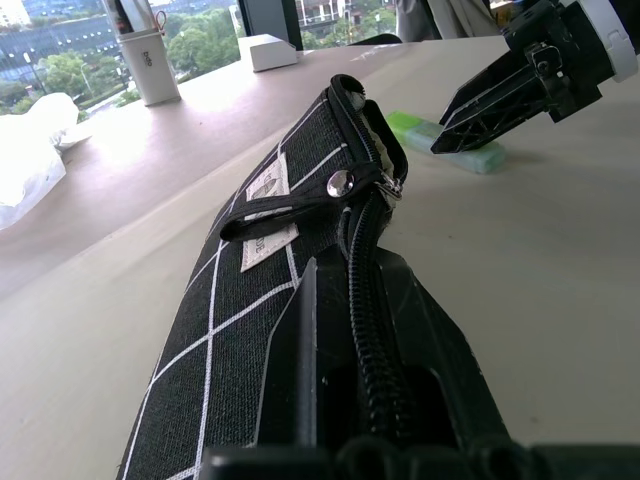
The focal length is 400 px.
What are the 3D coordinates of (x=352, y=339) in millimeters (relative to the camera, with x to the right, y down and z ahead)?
(6, 16, 65)

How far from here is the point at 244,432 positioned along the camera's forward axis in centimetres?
9.4

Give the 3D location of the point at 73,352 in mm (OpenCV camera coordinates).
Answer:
(-120, 54, 193)

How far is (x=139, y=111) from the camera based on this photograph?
0.630 meters

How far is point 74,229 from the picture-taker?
310 millimetres

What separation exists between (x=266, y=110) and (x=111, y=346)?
37.3cm

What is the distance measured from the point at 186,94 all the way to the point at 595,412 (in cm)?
70.0

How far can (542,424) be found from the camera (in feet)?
0.410

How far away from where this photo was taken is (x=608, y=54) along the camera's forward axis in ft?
0.621

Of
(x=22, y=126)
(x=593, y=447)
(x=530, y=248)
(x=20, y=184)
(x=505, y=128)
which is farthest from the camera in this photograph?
(x=22, y=126)

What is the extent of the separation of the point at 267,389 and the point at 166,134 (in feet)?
1.595

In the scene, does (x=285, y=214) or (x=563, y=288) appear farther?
(x=563, y=288)

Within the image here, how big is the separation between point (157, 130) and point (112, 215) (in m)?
0.235

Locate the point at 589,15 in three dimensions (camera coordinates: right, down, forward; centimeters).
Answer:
(13.3, -11.1, 18.8)

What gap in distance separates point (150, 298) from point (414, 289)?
183 millimetres

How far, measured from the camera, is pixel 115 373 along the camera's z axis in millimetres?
177

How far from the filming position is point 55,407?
0.549 feet

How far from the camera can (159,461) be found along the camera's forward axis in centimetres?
10.7

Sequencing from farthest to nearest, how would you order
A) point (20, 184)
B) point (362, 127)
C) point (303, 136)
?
point (20, 184), point (303, 136), point (362, 127)

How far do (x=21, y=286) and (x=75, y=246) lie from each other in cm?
4.4

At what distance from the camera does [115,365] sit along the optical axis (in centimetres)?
18.1

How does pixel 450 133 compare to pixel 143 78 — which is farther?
pixel 143 78

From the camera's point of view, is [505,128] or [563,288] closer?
[563,288]
